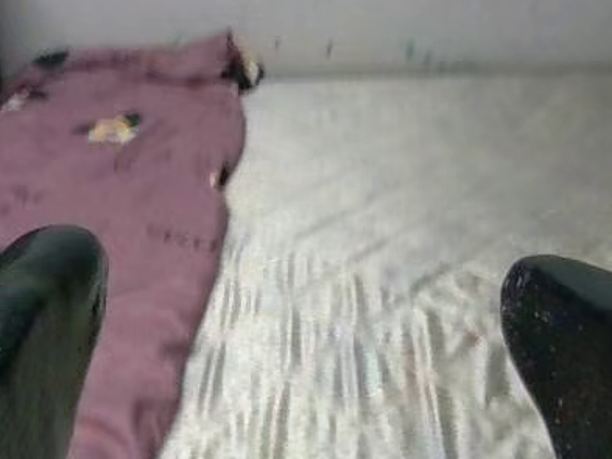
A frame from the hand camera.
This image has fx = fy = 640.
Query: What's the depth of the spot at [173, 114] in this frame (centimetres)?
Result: 115.5 centimetres
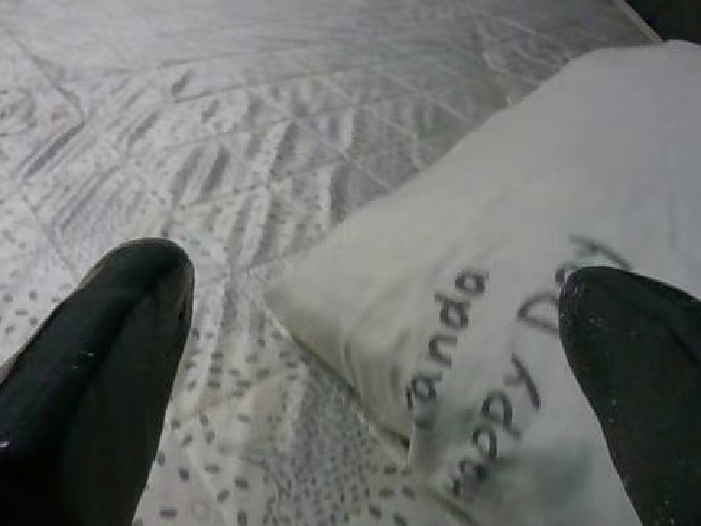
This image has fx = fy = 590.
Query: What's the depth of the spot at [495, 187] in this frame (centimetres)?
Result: 33.9 centimetres
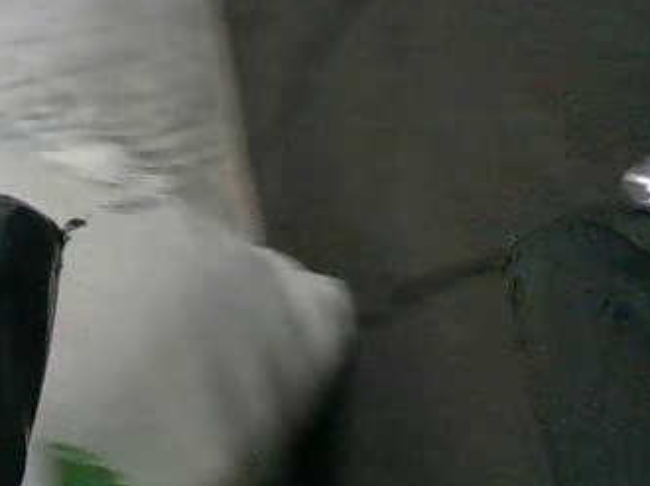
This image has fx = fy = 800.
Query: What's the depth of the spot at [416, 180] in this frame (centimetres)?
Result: 42.5 centimetres
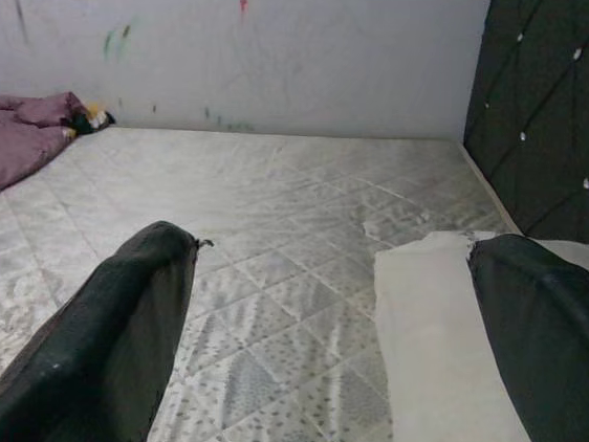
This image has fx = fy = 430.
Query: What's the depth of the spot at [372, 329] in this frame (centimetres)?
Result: 64.4 centimetres
